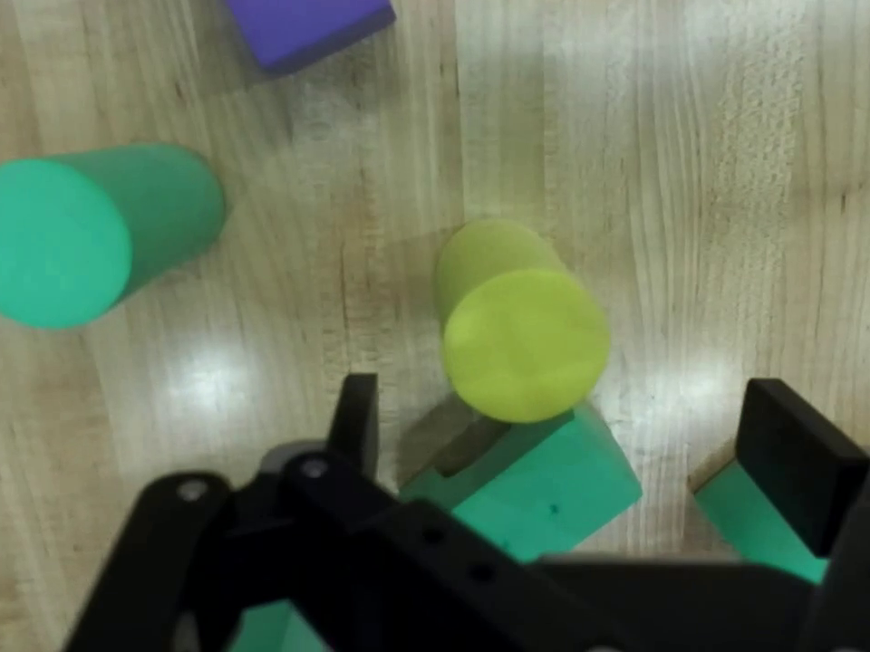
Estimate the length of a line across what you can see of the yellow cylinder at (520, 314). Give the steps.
Real span: about 3.6 cm
Endpoints: (447, 373), (571, 275)
Apparent span = sqrt((571 - 447)^2 + (373 - 275)^2) = 158 px
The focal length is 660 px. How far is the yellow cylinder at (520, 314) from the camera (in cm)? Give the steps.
Distance = focal length * real span / apparent span = 660 * 3.6 / 158 = 15.0 cm
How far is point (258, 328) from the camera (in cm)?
23.3
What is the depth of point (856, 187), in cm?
21.6
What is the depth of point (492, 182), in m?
0.217
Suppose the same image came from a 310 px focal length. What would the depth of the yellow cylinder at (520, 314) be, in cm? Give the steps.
Distance = focal length * real span / apparent span = 310 * 3.6 / 158 = 7.1 cm
